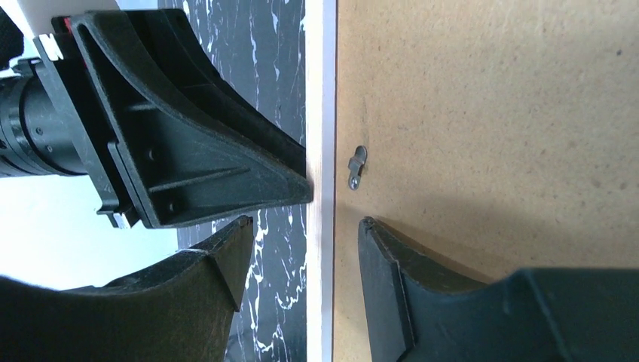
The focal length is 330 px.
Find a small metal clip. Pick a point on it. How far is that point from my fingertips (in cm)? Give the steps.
Where the fingertips would meet: at (302, 223), depth ~ 14.9 cm
Small metal clip: at (358, 160), depth ~ 15.3 cm
Ahead = object depth - fingertip depth = 15.3 - 14.9 = 0.4 cm
Right of the fingertips ~ 2.6 cm
Down from the fingertips ~ -2.9 cm
Total distance = sqrt(ahead**2 + right**2 + down**2) = sqrt(0.4**2 + 2.6**2 + (-2.9)**2) = 3.9 cm
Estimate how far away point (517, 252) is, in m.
0.099
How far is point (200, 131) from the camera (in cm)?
15.6
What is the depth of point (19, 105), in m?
0.155
